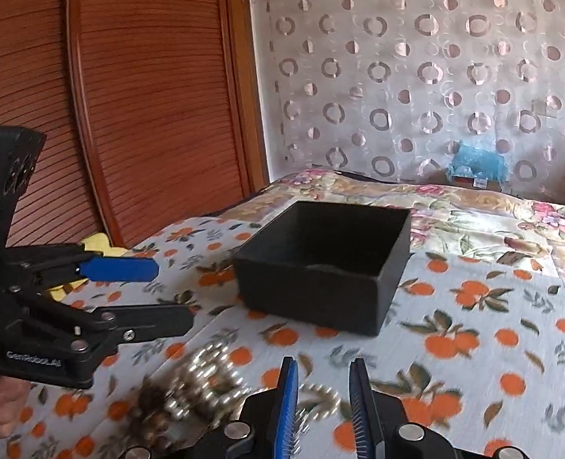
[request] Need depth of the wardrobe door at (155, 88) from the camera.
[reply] 1.01 m
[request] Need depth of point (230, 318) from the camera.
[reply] 0.29 m
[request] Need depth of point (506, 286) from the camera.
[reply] 0.26 m
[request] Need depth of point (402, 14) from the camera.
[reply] 1.60 m
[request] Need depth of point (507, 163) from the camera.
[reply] 1.63 m
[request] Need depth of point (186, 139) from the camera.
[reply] 1.18 m
